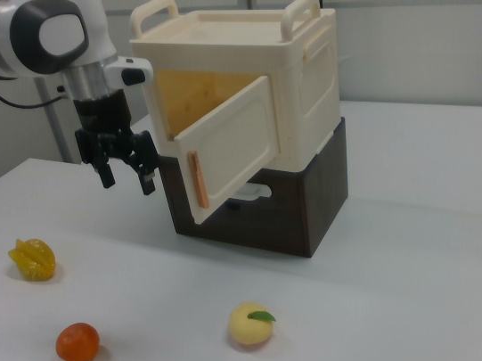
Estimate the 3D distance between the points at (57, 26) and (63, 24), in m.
0.010
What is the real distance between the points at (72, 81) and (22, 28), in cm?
12.5
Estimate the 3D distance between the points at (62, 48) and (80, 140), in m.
0.217
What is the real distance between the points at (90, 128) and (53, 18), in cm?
18.3
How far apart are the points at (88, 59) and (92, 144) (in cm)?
17.9
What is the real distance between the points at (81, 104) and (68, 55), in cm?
11.9
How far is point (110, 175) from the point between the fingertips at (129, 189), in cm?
4.8
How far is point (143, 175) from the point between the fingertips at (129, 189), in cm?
6.3
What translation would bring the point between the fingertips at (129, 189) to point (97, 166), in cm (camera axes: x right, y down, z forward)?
-5.1, -3.8, -0.8
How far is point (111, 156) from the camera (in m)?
0.857
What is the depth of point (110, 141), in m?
0.837
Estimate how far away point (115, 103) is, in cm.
79.8
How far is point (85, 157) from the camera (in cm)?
89.1
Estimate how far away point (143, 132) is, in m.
0.817
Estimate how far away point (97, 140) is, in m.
0.854
